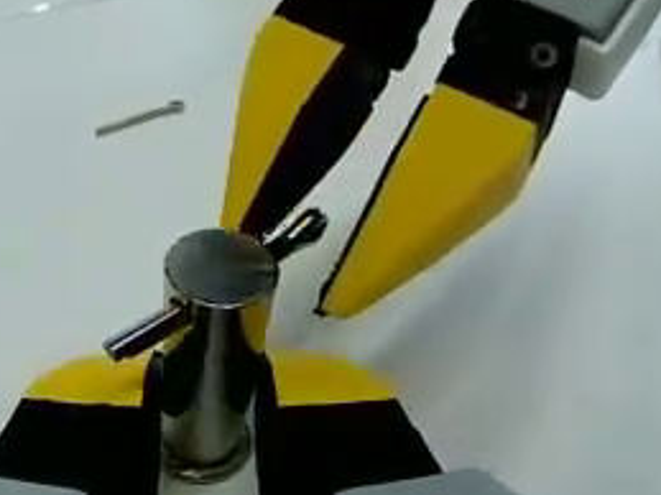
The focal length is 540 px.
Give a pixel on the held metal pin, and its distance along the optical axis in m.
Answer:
(213, 363), 0.092 m

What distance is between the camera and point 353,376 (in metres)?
0.10

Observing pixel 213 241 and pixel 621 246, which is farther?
pixel 621 246

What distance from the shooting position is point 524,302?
0.20 metres

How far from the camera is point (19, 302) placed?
149 mm

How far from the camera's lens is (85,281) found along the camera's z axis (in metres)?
0.16

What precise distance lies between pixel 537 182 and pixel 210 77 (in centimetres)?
19.7

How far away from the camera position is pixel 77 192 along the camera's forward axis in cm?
19.7

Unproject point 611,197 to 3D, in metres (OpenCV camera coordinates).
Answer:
(0.161, -0.018, 0.278)

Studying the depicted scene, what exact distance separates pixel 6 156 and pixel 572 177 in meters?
0.29

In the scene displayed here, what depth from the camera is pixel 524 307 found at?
0.20m

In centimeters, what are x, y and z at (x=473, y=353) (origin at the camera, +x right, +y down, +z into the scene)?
(4.9, 3.7, 17.7)

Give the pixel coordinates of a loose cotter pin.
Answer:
(141, 118)

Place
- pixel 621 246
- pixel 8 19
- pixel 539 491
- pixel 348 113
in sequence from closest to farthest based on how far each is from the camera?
pixel 348 113
pixel 539 491
pixel 621 246
pixel 8 19

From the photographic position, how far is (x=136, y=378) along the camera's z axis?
94 millimetres

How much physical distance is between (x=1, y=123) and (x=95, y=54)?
104 mm

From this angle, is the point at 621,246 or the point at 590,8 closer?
the point at 590,8

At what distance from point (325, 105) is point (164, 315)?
2.03 inches

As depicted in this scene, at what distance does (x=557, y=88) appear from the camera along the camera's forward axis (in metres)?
0.09
